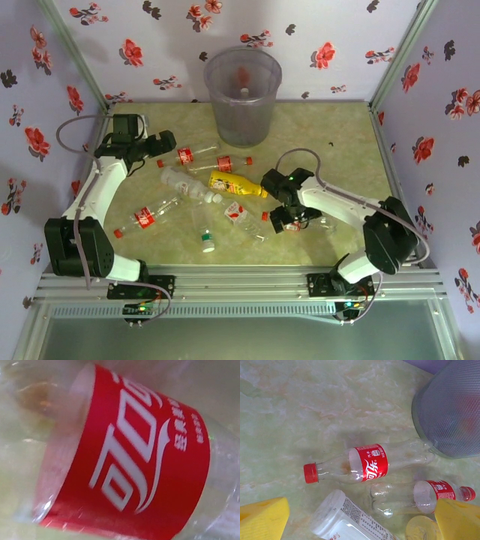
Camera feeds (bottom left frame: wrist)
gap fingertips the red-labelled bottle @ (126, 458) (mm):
34
